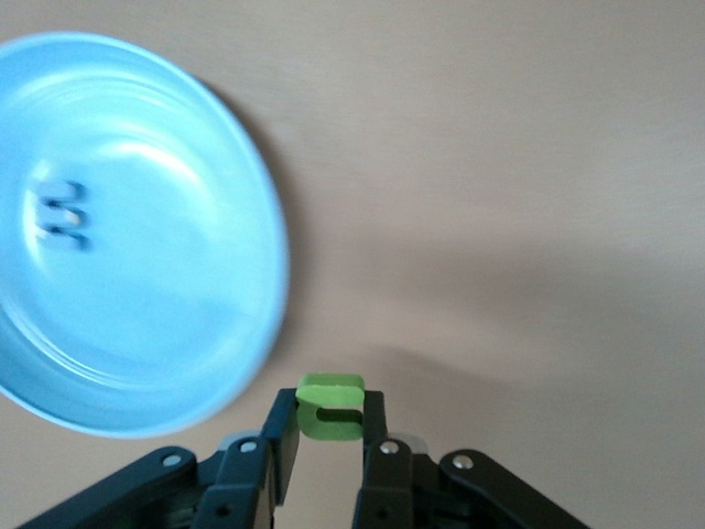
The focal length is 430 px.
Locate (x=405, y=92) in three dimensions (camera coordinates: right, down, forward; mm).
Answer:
(23, -83, 200)

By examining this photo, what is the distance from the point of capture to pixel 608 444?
220mm

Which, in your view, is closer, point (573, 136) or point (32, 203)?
point (573, 136)

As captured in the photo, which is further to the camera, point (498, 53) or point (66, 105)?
point (66, 105)

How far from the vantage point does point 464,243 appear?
20.9cm

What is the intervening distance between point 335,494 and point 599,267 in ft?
0.621

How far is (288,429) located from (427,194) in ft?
0.412

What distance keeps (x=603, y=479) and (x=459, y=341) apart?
10.8 centimetres

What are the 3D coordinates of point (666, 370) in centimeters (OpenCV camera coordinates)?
(15.4, 5.0, 20.9)

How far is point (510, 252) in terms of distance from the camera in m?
0.208

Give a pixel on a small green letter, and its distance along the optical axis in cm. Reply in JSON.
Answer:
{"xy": [331, 406], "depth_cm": 14.9}

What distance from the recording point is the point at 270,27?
0.661ft

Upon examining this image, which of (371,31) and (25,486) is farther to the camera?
(25,486)

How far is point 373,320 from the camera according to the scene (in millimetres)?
223

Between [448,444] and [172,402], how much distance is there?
15.1 cm

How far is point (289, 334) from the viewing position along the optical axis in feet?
0.756

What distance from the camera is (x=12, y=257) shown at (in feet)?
0.773

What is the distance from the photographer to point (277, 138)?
0.211 metres
